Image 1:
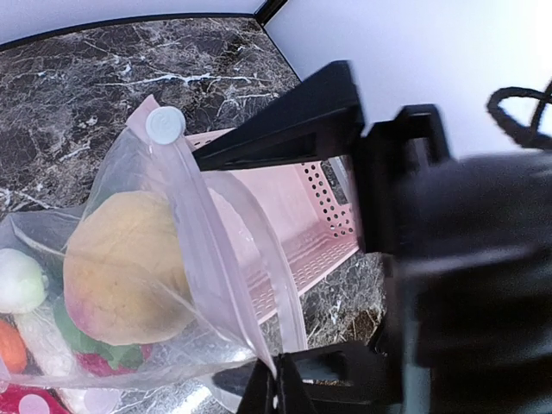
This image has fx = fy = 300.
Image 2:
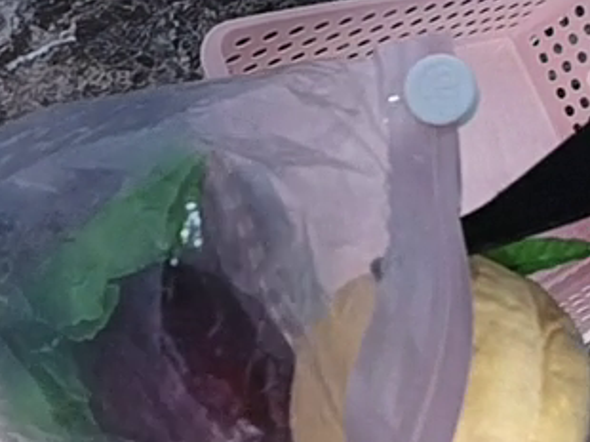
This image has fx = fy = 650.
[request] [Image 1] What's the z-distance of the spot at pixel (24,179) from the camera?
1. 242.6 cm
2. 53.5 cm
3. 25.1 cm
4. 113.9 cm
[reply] 3
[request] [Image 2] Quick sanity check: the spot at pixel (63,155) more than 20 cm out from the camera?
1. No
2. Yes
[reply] 2
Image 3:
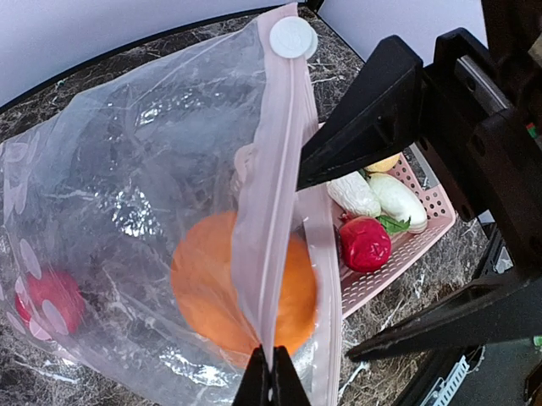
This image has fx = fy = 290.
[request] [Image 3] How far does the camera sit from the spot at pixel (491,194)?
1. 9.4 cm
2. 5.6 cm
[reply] 1
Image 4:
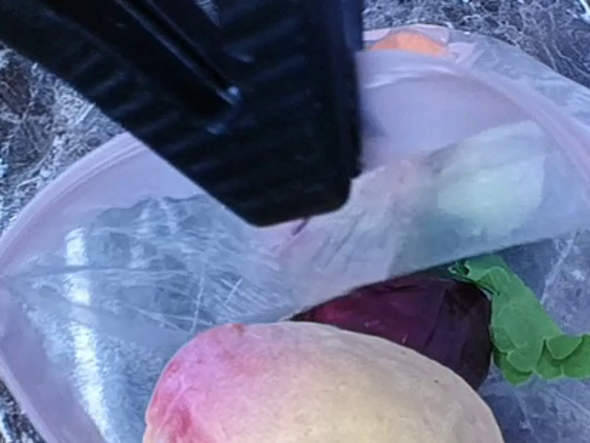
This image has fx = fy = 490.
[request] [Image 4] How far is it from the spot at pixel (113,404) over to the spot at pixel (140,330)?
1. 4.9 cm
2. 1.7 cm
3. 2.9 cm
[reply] 1
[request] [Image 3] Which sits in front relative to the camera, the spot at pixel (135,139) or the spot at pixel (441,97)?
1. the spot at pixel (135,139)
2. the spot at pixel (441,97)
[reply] 2
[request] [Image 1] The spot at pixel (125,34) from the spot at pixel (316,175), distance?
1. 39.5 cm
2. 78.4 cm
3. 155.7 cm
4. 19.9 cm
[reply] 1
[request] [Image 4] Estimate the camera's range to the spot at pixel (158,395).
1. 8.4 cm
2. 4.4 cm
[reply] 1
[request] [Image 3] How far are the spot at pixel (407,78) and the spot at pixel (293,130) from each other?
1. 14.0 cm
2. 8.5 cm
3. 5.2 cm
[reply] 3
